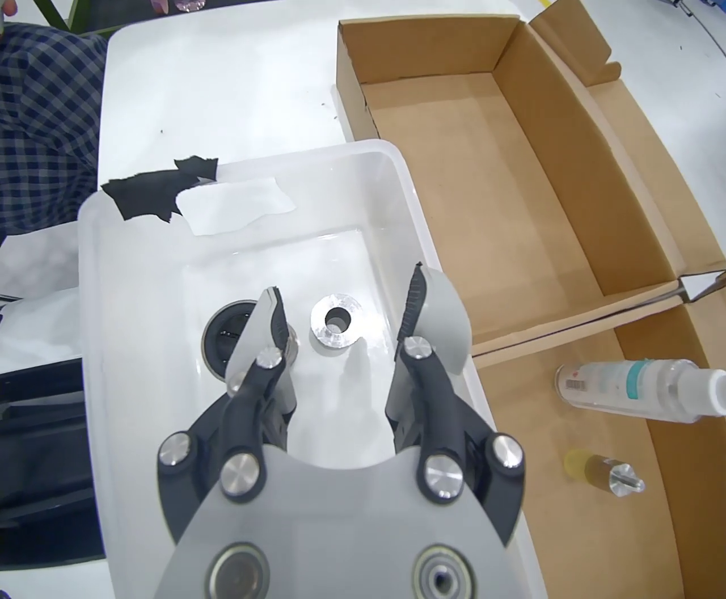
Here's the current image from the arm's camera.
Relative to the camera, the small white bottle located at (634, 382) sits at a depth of 167 mm.
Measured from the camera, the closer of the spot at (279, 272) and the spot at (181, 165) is the spot at (181, 165).
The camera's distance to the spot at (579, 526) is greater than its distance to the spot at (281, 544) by 160 mm.
